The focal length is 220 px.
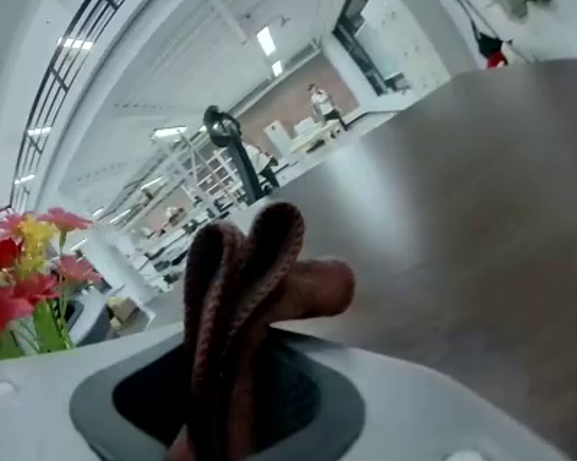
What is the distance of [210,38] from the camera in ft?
7.57

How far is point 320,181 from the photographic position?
0.44 meters

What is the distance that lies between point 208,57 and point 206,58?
2.24 inches

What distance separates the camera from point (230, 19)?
203.7 cm

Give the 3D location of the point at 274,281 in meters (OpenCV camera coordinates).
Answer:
(-0.005, 0.020, 0.089)

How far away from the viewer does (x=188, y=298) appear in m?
0.08

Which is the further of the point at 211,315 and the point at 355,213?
the point at 355,213

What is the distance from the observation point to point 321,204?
352 millimetres

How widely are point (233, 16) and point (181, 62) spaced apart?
1.00 meters

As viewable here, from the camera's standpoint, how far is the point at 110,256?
8.670ft

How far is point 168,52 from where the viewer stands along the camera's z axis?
198.8 centimetres

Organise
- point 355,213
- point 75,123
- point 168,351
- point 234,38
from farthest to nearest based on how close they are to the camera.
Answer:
point 234,38, point 75,123, point 355,213, point 168,351

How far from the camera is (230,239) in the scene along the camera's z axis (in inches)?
3.27

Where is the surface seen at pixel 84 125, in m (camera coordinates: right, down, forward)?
(-2.422, -1.320, 1.726)

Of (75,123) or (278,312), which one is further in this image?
(75,123)

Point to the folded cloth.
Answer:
[242, 276]

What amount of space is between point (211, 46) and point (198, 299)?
12.667 ft

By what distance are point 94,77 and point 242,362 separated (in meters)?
3.01
